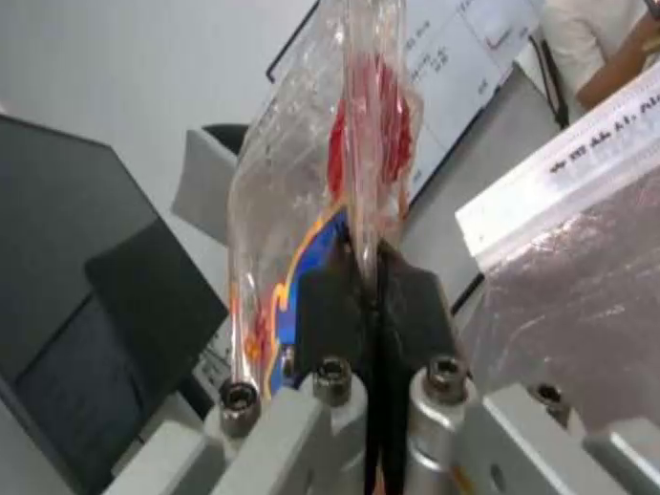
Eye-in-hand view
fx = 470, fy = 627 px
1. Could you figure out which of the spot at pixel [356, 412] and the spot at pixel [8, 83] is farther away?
Looks like the spot at pixel [8, 83].
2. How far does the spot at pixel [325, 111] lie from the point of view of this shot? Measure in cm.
It's 15 centimeters away.
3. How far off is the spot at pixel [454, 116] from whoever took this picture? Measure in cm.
It's roughly 276 centimeters from the lens.
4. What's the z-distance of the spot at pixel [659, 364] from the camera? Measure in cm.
I'd estimate 26 centimeters.
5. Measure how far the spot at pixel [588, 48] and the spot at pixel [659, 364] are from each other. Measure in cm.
Roughly 171 centimeters in a straight line.
